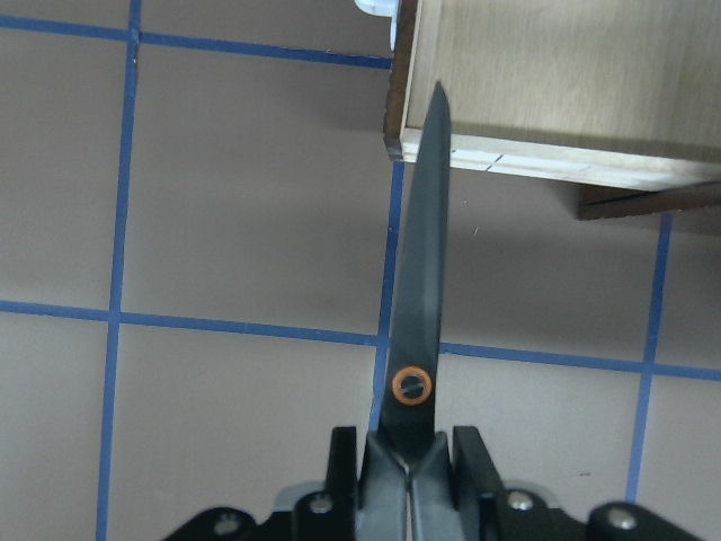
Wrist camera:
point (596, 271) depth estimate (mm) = 462
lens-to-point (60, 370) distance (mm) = 471
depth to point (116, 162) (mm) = 458
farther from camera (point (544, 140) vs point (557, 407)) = point (557, 407)
